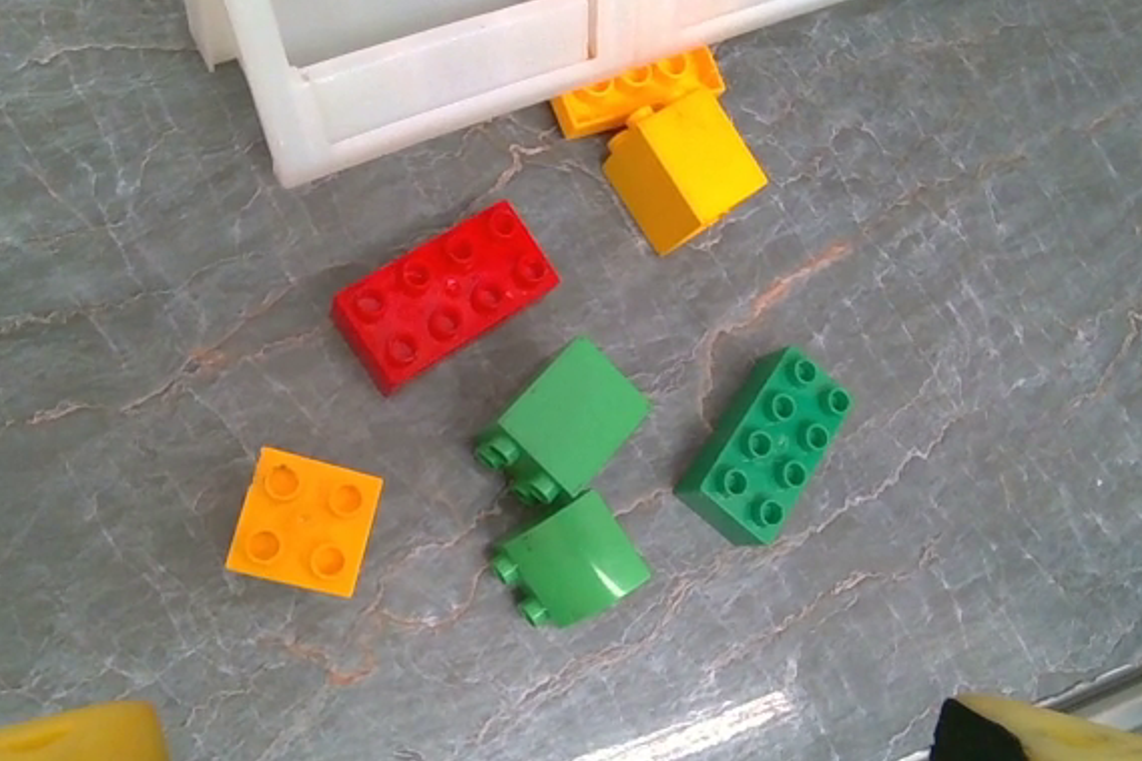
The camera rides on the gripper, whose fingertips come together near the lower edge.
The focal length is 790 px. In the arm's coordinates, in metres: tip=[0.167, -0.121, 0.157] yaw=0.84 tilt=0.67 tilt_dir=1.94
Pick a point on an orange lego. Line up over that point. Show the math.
Orange lego: at (308, 513)
Going straight down, the gripper lands at: (377, 631)
Offset right in the picture ≈ -0.023 m
Offset up in the picture ≈ 0.033 m
Picture right, in the arm's axes = (cos(yaw), sin(yaw)) = (cos(0.84), sin(0.84)) = (0.667, 0.745)
Picture up, in the arm's axes = (-sin(yaw), cos(yaw)) = (-0.745, 0.667)
Move = offset right × picture right + offset up × picture up = -0.023 × (0.667, 0.745) + 0.033 × (-0.745, 0.667) = (-0.040, 0.005) m
New position = tip + move = (0.167, -0.121) + (-0.040, 0.005) = (0.127, -0.116) m
Distance to move = √((-0.040)² + 0.005²) = 0.040 m
Lined up before moving (within 0.02 m)? 0.040 ≥ 0.02, so no
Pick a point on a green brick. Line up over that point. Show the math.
Green brick: at (745, 482)
Going straight down, the gripper lands at: (377, 631)
Offset right in the picture ≈ 0.114 m
Offset up in the picture ≈ 0.044 m
Picture right, in the arm's axes = (cos(yaw), sin(yaw)) = (cos(0.84), sin(0.84)) = (0.667, 0.745)
Picture up, in the arm's axes = (-sin(yaw), cos(yaw)) = (-0.745, 0.667)
Move = offset right × picture right + offset up × picture up = 0.114 × (0.667, 0.745) + 0.044 × (-0.745, 0.667) = (0.043, 0.114) m
New position = tip + move = (0.167, -0.121) + (0.043, 0.114) = (0.210, -0.007) m
Distance to move = √(0.043² + 0.114²) = 0.122 m
Lined up before moving (within 0.02 m)? 0.122 ≥ 0.02, so no
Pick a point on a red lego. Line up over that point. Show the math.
Red lego: at (414, 312)
Going straight down, the gripper lands at: (377, 631)
Offset right in the picture ≈ 0.007 m
Offset up in the picture ≈ 0.094 m
Picture right, in the arm's axes = (cos(yaw), sin(yaw)) = (cos(0.84), sin(0.84)) = (0.667, 0.745)
Picture up, in the arm's axes = (-sin(yaw), cos(yaw)) = (-0.745, 0.667)
Move = offset right × picture right + offset up × picture up = 0.007 × (0.667, 0.745) + 0.094 × (-0.745, 0.667) = (-0.065, 0.068) m
New position = tip + move = (0.167, -0.121) + (-0.065, 0.068) = (0.102, -0.053) m
Distance to move = √((-0.065)² + 0.068²) = 0.094 m
Lined up before moving (within 0.02 m)? 0.094 ≥ 0.02, so no
